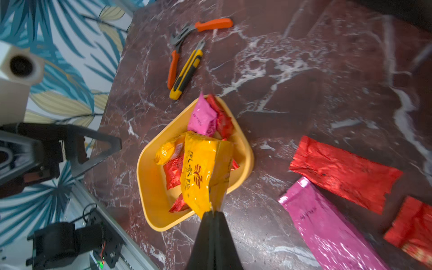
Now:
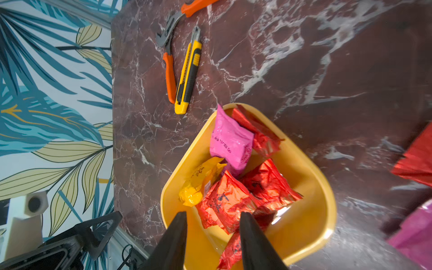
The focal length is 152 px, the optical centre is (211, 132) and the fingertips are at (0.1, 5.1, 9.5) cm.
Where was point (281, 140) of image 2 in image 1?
[235, 128]
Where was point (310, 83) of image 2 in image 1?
[263, 99]
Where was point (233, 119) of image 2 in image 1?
[208, 103]
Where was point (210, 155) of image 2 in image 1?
[186, 130]
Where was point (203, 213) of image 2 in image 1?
[170, 174]
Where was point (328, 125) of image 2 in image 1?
[266, 127]
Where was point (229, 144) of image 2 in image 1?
[201, 119]
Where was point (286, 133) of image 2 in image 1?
[241, 127]
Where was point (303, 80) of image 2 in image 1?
[259, 96]
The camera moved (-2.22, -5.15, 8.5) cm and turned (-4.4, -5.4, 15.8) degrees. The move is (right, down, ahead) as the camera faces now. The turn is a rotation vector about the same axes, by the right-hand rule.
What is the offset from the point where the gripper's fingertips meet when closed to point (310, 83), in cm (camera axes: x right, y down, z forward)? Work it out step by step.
Same point in image 1: (263, 99)
Lens distortion: small
Corrected for the turn = (263, 99) rotated by (4.4, 5.4, -15.8) degrees = (267, 69)
Shift in x = 267 − 310 = -43 px
Pixels from centre = 267 − 211 = 56 px
Depth = (focal length × move right − pixels from centre × move ahead) / shift = (152 × (-2.22) − 56 × 8.5) / (-43) = (-337.44 − 476) / (-43) = -813.44 / (-43) = 18.9 cm
Right of the camera ≈ 12.3 cm
Down from the camera ≈ -5.8 cm
Offset = (right, down, depth) − fingertips = (12.3, -5.8, 18.9) − (0.1, 5.1, 9.5) = (12.2, -10.9, 9.4) cm
Between the fingers? no
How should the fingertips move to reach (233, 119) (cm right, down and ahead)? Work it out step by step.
Same point in image 1: (208, 103)
Lens distortion: small, but non-square pixels can throw off triangulation
Estimated depth ≈ 16.1 cm
Right of the camera ≈ 2.2 cm
Down from the camera ≈ -1.3 cm
Offset = (right, down, depth) − fingertips = (2.2, -1.3, 16.1) − (0.1, 5.1, 9.5) = (2.1, -6.4, 6.6) cm
Between the fingers? no
